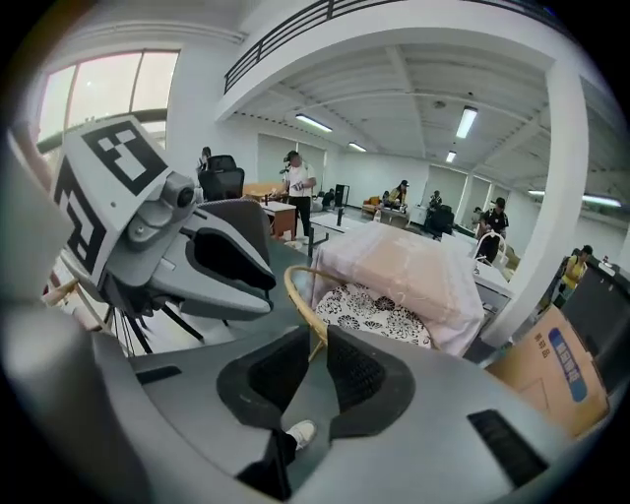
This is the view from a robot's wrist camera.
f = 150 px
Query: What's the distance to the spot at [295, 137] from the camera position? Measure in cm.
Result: 405 cm, roughly.
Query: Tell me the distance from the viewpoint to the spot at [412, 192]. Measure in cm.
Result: Looks like 460 cm.
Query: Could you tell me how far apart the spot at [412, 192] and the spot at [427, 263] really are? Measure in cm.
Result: The distance is about 551 cm.
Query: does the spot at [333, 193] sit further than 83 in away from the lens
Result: yes
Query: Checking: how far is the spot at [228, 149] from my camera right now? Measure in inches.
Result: Maybe 113 in.
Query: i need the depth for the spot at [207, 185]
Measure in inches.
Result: I'd say 50 in.
